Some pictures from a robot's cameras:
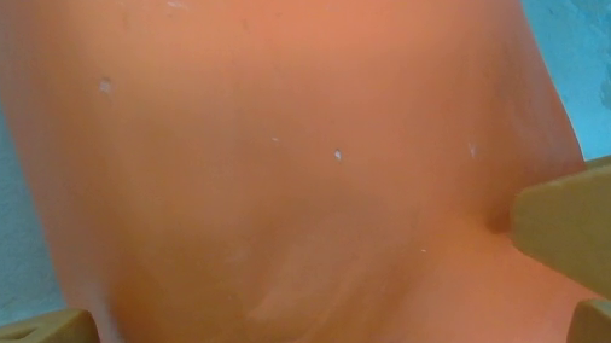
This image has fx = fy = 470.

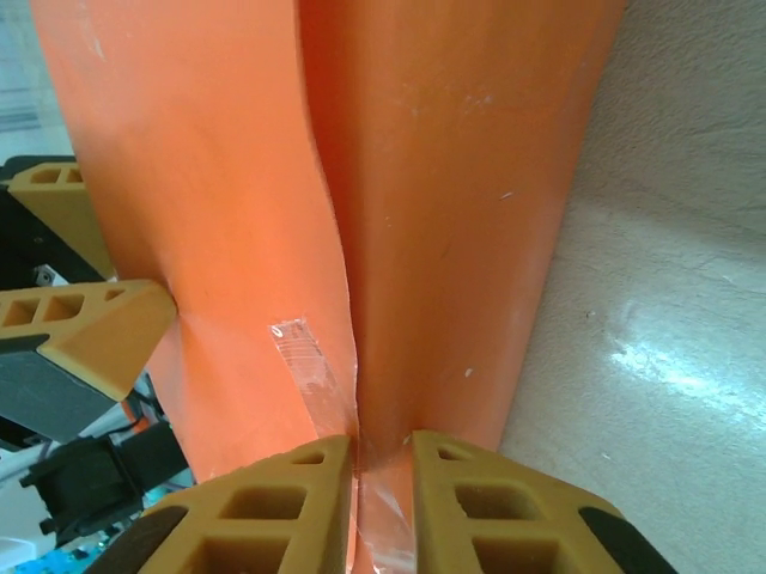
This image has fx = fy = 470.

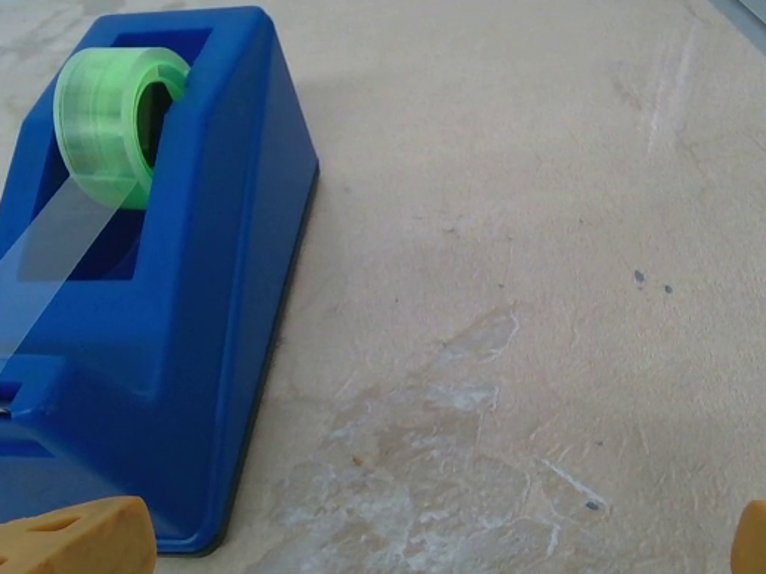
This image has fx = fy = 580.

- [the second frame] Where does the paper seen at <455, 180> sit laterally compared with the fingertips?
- 1.1 centimetres to the right.
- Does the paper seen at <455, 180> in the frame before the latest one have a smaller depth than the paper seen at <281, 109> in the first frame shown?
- Yes.
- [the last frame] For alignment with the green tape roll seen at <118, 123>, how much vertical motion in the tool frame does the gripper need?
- 5.2 centimetres up.
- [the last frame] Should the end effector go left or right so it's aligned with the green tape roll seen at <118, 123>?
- Left.
